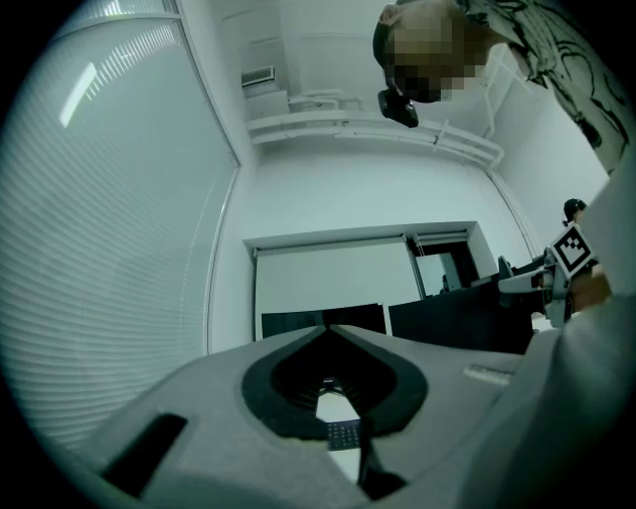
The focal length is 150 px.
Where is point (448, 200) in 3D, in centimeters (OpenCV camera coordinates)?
(127.1, -53.0, 116.0)

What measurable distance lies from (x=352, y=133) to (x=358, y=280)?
4.517ft

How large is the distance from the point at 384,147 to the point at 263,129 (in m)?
1.40

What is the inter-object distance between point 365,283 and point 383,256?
273 millimetres

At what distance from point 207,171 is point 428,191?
5.860ft

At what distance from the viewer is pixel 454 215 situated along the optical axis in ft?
3.56

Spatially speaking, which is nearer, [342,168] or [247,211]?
[247,211]

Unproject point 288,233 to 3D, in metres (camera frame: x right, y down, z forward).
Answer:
(-0.215, -0.150, 1.084)

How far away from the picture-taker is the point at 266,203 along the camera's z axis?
1.22 metres

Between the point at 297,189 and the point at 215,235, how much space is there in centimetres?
77.5

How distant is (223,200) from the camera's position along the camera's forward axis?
90.4cm

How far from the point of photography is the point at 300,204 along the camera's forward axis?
119.1 cm

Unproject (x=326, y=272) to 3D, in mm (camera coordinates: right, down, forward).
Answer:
(63, 131, 1119)

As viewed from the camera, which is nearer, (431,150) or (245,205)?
(245,205)

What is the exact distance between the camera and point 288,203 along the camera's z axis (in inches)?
47.38

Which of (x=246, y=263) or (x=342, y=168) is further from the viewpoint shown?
(x=342, y=168)

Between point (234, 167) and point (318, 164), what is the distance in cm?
79.7

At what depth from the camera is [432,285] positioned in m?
1.26

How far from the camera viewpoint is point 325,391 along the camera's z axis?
62.8cm

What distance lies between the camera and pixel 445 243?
4.043 feet

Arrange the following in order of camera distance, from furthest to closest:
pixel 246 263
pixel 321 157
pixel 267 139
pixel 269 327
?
pixel 321 157 > pixel 267 139 > pixel 246 263 > pixel 269 327

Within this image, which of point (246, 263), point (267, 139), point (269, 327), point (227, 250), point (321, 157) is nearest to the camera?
point (269, 327)

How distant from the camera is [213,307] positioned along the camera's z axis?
69.7 centimetres
